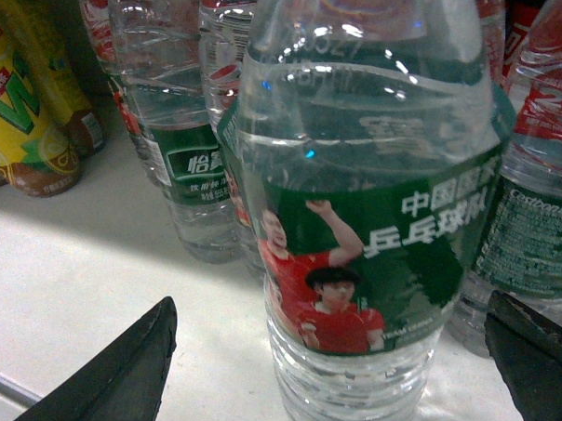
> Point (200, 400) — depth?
20.8 cm.
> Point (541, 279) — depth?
15.7 cm.
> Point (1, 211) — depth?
37.0 cm.
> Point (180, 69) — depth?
19.9 cm.
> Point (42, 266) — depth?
30.7 cm.
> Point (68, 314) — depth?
26.6 cm.
